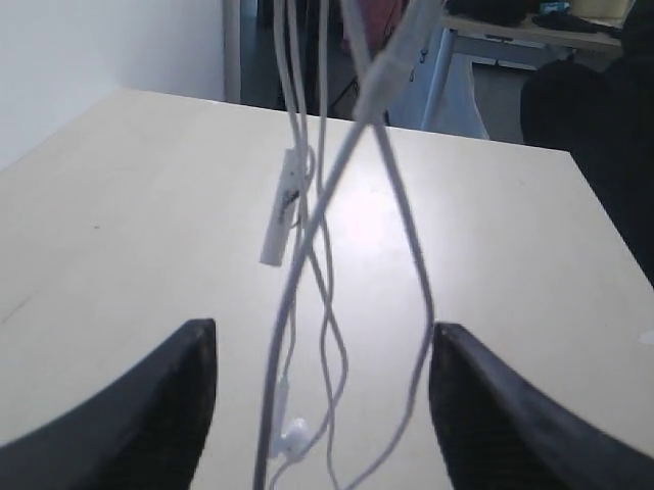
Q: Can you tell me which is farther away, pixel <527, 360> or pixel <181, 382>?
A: pixel <527, 360>
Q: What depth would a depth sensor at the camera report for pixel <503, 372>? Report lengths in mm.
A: 93mm
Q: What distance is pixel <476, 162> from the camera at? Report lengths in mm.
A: 715mm
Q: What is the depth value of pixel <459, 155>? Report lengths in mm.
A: 729mm
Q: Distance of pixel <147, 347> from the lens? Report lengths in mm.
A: 378mm
